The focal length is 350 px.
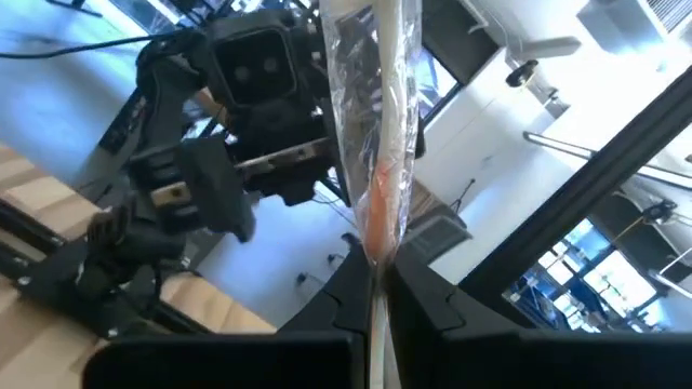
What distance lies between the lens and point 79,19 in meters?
3.420

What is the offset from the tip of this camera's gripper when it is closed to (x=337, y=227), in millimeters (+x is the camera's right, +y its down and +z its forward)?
(-129, 317, 3889)

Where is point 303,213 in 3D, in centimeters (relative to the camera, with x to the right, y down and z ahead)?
(-47.0, 16.2, 366.9)

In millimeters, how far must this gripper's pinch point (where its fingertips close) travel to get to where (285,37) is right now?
158

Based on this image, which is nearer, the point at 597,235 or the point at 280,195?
the point at 280,195

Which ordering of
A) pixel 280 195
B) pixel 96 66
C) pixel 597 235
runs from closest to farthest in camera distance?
pixel 280 195
pixel 96 66
pixel 597 235

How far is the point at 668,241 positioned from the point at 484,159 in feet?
7.696

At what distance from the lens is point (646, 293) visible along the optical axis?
13.470 feet

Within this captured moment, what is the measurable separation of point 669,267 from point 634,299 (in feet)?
1.753

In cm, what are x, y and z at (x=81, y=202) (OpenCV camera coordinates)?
(-42.6, 0.7, 55.4)

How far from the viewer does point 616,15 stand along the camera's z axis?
2.401 metres

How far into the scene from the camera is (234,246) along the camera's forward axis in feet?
7.702

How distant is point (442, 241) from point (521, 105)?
8.193 feet

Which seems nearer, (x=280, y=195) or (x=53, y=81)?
(x=280, y=195)

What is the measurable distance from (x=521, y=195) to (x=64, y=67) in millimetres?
4459

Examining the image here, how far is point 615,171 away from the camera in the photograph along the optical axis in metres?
0.387

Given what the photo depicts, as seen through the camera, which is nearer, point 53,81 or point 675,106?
point 675,106

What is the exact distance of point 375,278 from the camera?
0.281ft

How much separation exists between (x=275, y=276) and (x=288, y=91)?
2331 mm

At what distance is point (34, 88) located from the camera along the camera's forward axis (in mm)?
2133

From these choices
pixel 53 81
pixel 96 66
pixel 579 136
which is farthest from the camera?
pixel 579 136

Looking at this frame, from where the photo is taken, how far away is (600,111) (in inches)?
145.08

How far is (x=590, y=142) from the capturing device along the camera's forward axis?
3.847 m

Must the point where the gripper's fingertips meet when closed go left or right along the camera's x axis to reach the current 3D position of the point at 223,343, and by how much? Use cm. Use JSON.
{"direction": "left", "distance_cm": 2.2}

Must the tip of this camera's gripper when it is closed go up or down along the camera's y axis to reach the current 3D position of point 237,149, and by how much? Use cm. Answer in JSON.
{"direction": "up", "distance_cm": 5.0}

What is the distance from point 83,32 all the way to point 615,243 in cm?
614.4

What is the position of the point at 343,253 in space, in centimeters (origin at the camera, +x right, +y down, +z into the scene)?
(-4.9, 54.4, 344.6)
